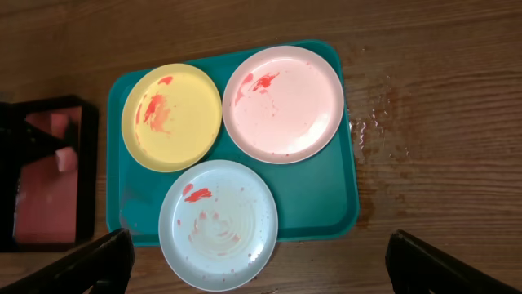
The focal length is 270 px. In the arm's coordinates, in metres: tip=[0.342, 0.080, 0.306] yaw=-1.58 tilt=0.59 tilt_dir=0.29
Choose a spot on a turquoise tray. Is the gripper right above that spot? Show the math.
Turquoise tray: pixel (312, 184)
Where the gripper would land: (299, 197)
Error right in the picture ≈ 0.020 m
Error up in the picture ≈ 0.018 m
Picture right, in the arm's axes = (cos(yaw), sin(yaw)) = (cos(-1.58), sin(-1.58)) = (-0.009, -1.000)
Picture up, in the arm's axes = (-sin(yaw), cos(yaw)) = (1.000, -0.009)
Move = error right × picture right + error up × picture up = 0.020 × (-0.009, -1.000) + 0.018 × (1.000, -0.009) = (0.018, -0.020) m
New position = tip + move = (0.342, 0.080) + (0.018, -0.020) = (0.360, 0.060) m
Length of the move = √(0.018² + (-0.020)²) = 0.027 m
Lined up (within 0.02 m)? 0.027 ≥ 0.02, so no
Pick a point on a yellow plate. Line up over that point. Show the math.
Yellow plate: pixel (171, 118)
Where the gripper would land: (299, 197)
Error right in the picture ≈ -0.217 m
Error up in the picture ≈ 0.131 m
Picture right, in the arm's axes = (cos(yaw), sin(yaw)) = (cos(-1.58), sin(-1.58)) = (-0.009, -1.000)
Picture up, in the arm's axes = (-sin(yaw), cos(yaw)) = (1.000, -0.009)
Move = error right × picture right + error up × picture up = -0.217 × (-0.009, -1.000) + 0.131 × (1.000, -0.009) = (0.133, 0.216) m
New position = tip + move = (0.342, 0.080) + (0.133, 0.216) = (0.475, 0.296) m
Length of the move = √(0.133² + 0.216²) = 0.254 m
Lined up to begin with (within 0.02 m)? 0.254 ≥ 0.02, so no
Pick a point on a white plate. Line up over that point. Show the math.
White plate: pixel (218, 220)
Where the gripper would land: (299, 197)
Error right in the picture ≈ -0.124 m
Error up in the picture ≈ -0.036 m
Picture right, in the arm's axes = (cos(yaw), sin(yaw)) = (cos(-1.58), sin(-1.58)) = (-0.009, -1.000)
Picture up, in the arm's axes = (-sin(yaw), cos(yaw)) = (1.000, -0.009)
Move = error right × picture right + error up × picture up = -0.124 × (-0.009, -1.000) + (-0.036) × (1.000, -0.009) = (-0.035, 0.124) m
New position = tip + move = (0.342, 0.080) + (-0.035, 0.124) = (0.307, 0.204) m
Length of the move = √((-0.035)² + 0.124²) = 0.129 m
Lined up to begin with (within 0.02 m)? 0.129 ≥ 0.02, so no
